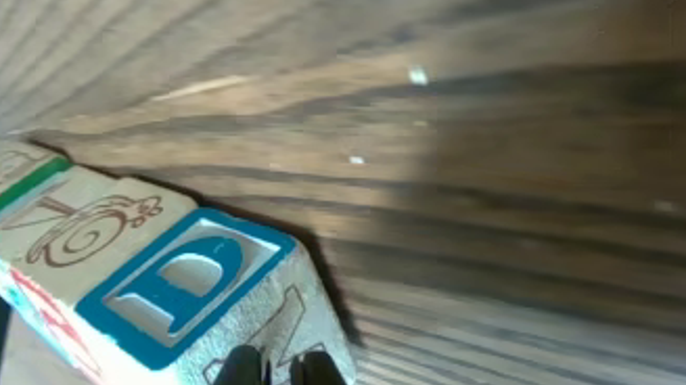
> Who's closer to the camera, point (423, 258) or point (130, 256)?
Point (423, 258)
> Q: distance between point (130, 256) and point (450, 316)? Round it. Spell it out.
Six centimetres
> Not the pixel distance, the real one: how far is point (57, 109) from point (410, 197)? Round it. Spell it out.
Ten centimetres
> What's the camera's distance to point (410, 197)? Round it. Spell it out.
Nine centimetres
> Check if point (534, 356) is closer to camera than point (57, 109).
Yes
